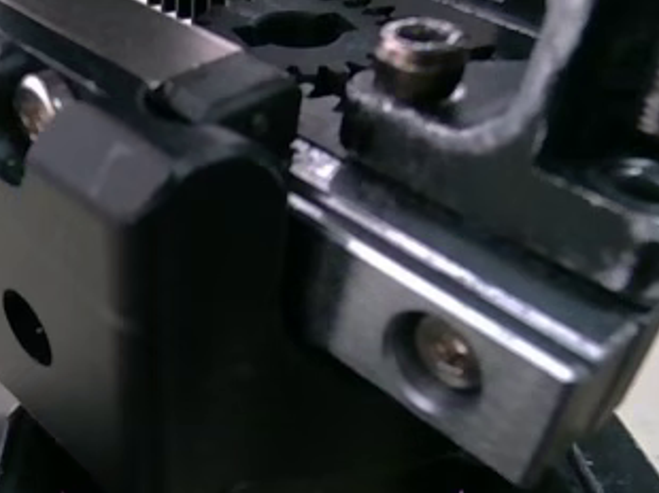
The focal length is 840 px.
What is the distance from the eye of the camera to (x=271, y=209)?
5.2cm

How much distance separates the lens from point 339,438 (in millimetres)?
64

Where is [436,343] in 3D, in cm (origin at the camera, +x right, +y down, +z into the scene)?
(0.6, 0.6, 5.3)

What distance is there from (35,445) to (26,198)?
0.091ft

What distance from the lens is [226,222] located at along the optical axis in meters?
0.051

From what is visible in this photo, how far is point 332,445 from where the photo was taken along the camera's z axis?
2.52 inches

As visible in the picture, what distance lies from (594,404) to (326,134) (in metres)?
0.024

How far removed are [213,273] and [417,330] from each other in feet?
0.043

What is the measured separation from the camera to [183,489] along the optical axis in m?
0.058

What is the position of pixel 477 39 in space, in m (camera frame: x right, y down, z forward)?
(0.011, -0.016, 0.072)

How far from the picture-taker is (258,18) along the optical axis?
0.070 m

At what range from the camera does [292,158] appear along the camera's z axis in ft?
0.186

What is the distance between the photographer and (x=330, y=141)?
0.059 m

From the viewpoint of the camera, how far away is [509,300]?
2.00 inches

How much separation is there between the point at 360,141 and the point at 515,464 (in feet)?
0.074

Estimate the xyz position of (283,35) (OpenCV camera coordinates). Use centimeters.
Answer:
(-0.4, -1.7, 7.1)

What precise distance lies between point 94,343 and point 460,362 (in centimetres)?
2.3
